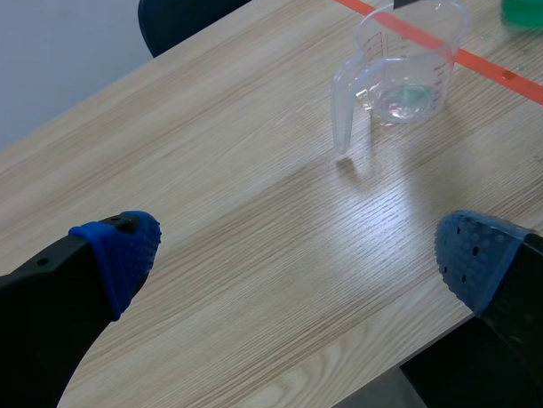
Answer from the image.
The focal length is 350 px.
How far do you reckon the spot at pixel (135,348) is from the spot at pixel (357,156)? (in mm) around 277 mm
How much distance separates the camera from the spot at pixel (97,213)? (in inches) around 16.6 in
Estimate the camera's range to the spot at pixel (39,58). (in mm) around 701 mm
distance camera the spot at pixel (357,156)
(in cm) around 35.4 cm
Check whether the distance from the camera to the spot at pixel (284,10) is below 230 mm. no
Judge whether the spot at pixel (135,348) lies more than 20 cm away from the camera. yes
